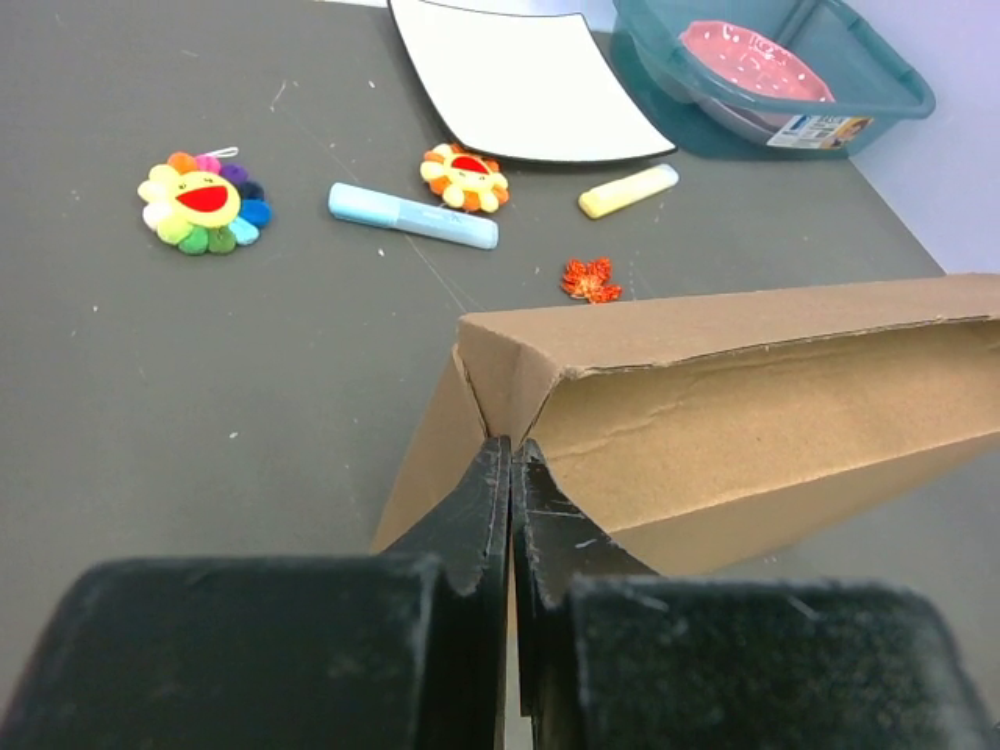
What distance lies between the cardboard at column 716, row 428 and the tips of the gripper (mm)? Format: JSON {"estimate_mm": 84}
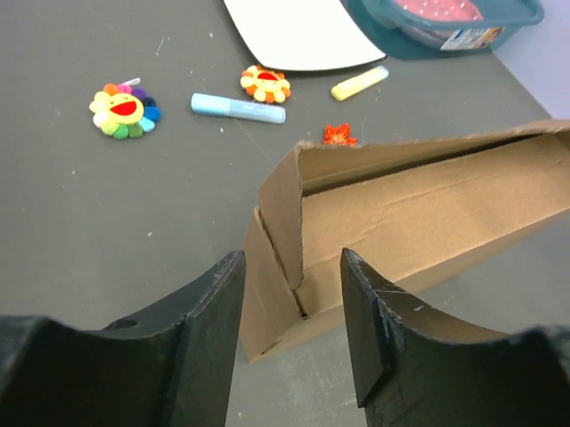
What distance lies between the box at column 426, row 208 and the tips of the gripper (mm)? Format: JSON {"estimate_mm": 95}
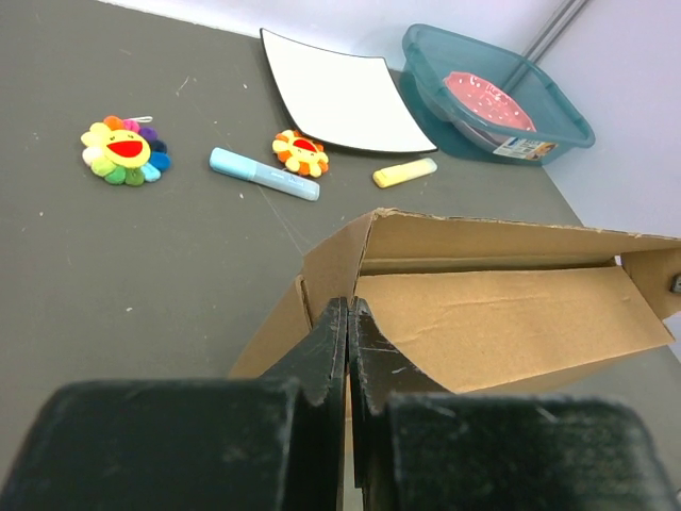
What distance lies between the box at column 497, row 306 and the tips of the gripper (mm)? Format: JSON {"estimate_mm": 105}
